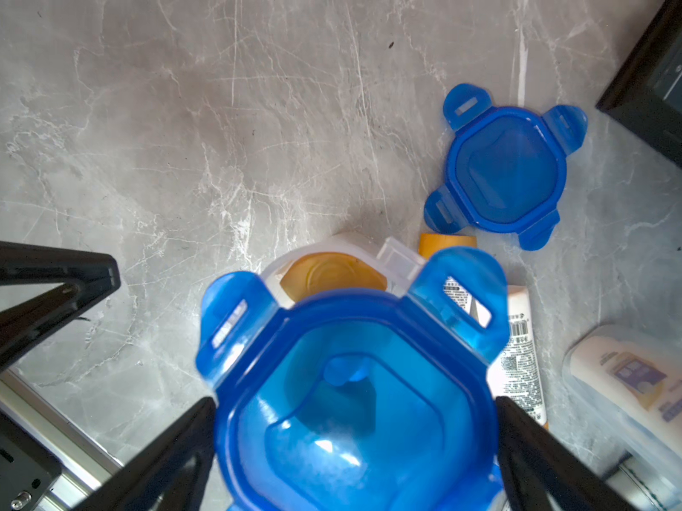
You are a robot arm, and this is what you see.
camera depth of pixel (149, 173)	9.3 inches
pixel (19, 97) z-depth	9.3 inches
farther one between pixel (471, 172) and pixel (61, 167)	pixel (61, 167)
